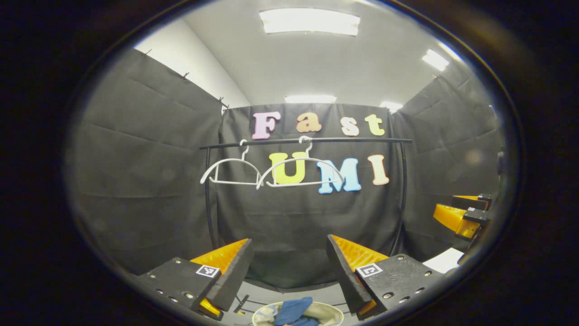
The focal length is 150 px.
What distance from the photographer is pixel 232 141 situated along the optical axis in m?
1.268

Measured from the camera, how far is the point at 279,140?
56.5 cm

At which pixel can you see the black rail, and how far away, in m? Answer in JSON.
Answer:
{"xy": [320, 140], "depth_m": 0.533}

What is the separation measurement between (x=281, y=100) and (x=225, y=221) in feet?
9.918

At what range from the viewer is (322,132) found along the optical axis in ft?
4.069

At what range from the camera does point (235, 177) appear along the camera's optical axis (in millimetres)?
1160

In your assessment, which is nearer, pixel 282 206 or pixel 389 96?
pixel 282 206

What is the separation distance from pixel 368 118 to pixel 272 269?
1785mm

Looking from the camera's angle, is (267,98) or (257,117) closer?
(257,117)

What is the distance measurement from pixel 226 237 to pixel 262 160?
0.842 metres

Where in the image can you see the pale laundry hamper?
(332,311)

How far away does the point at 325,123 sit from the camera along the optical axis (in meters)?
1.258

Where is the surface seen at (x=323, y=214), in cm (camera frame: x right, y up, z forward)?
(26.4, -43.6, 102.7)

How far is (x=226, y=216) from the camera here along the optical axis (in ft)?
3.473

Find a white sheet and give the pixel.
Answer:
(445,260)

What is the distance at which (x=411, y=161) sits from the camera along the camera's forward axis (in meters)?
0.896

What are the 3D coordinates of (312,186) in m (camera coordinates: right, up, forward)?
(0.185, -0.197, 1.109)

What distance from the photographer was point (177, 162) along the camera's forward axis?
2.616 feet

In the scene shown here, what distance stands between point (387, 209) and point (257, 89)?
3149mm

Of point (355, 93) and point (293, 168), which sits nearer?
point (293, 168)
